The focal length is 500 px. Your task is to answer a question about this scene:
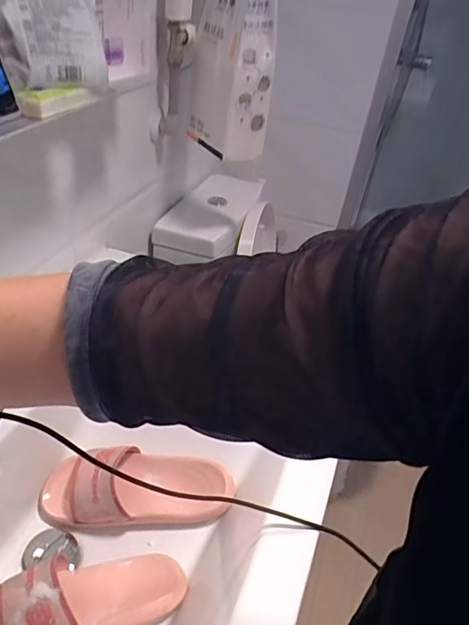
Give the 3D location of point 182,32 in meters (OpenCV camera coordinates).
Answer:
(-0.101, -0.528, 0.986)

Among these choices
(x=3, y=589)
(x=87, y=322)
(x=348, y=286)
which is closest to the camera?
(x=348, y=286)

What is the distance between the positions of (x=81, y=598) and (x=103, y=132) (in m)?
0.733

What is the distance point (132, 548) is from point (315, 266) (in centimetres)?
56.3

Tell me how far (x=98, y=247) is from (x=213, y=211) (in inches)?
15.66

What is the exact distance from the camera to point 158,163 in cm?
110.0

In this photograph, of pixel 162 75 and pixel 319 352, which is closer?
pixel 319 352

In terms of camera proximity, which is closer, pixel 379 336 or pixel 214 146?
pixel 379 336

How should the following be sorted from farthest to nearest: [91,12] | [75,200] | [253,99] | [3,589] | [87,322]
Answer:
[253,99] → [75,200] → [91,12] → [3,589] → [87,322]

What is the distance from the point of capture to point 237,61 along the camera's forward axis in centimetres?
89.4

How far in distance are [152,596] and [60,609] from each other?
108 millimetres

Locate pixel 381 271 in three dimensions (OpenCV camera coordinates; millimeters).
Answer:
(56, -15, 201)

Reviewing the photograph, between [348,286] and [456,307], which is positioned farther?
[348,286]

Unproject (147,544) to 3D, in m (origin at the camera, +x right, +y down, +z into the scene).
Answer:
(-0.116, 0.311, 0.639)

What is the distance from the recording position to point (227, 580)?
0.579m

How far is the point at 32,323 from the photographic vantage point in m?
0.268

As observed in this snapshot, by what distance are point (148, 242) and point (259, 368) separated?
37.72 inches

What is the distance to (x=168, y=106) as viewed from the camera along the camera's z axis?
40.64 inches

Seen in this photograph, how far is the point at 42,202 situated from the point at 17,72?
0.816 feet

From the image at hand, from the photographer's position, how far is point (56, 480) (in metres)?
0.663

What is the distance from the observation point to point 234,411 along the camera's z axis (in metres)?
0.246

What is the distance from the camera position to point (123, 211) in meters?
1.024

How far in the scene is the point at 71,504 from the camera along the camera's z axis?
0.650 m
